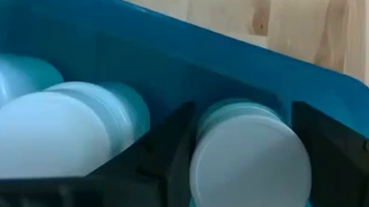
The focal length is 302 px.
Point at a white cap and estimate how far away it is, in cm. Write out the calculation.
Location: (250, 170)
Edges: (189, 166), (310, 166)
Size in pixels = 310 − 189 = 121 px
Physical size ≈ 3.3 cm
Depth = focal length × physical size / size in pixels = 302 × 3.3 / 121 = 8.2 cm
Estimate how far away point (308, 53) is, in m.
0.164
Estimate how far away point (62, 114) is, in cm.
8.0
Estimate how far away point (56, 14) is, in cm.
14.9
